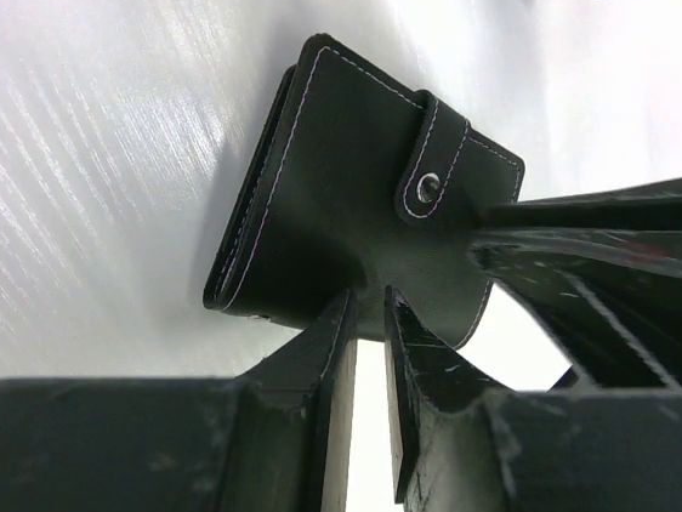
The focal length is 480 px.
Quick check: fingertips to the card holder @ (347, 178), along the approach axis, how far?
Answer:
0.8 inches.
